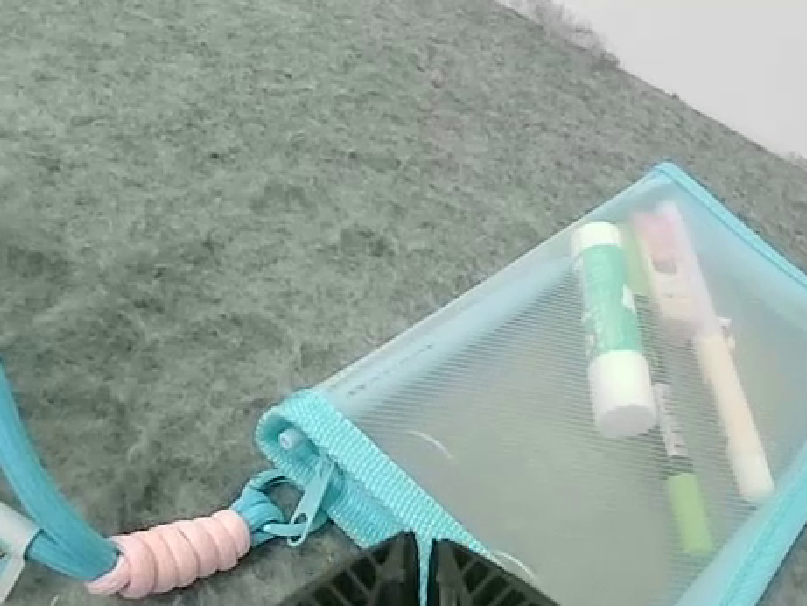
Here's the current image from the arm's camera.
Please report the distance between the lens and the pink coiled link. 20.2 centimetres
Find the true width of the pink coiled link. 1.6 centimetres
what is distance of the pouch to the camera 27.1 centimetres
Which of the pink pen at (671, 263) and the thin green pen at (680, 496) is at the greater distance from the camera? The pink pen
